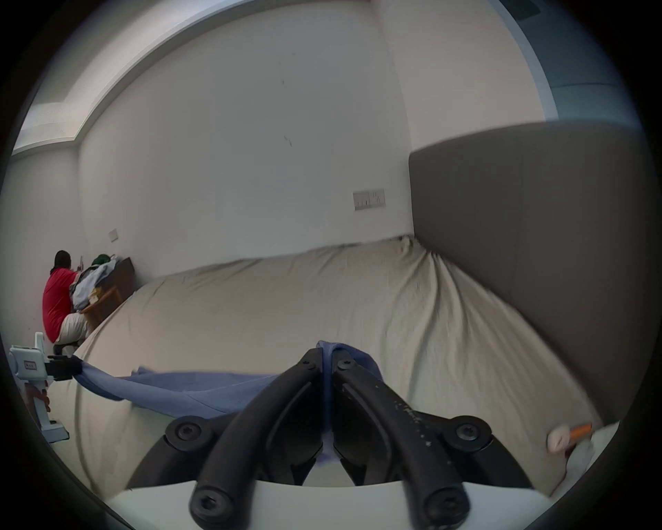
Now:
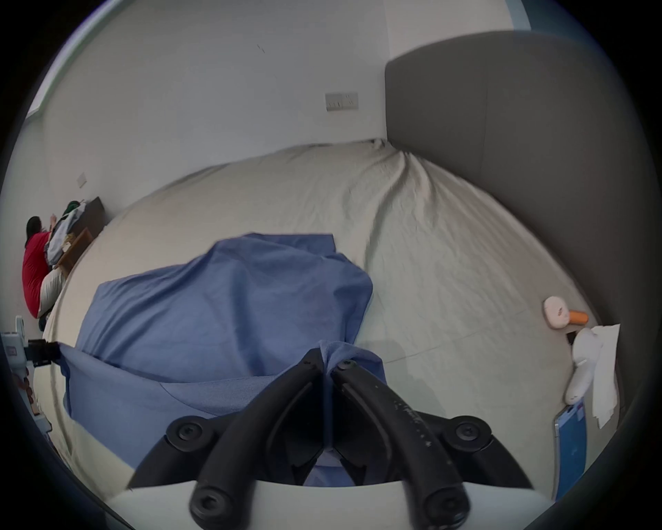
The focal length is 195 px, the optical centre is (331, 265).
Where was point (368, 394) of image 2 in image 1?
on the gripper
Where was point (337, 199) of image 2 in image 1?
[374, 344]
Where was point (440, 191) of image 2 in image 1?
[471, 319]
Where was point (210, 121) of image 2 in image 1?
[242, 215]
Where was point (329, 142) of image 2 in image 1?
[358, 241]
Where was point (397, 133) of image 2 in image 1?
[423, 230]
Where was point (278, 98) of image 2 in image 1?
[307, 196]
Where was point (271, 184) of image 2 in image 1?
[306, 310]
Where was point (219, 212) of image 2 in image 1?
[257, 342]
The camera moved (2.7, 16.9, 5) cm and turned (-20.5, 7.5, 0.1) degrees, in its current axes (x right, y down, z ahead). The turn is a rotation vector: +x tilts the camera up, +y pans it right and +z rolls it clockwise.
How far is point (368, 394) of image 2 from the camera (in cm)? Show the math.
Match in image 1: it moves with the camera, so can't triangulate
Estimated depth ≈ 6.3 cm
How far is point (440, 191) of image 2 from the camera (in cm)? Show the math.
Match in image 1: (471, 319)
Lens distortion: too large to triangulate
Estimated depth ≈ 42.8 cm
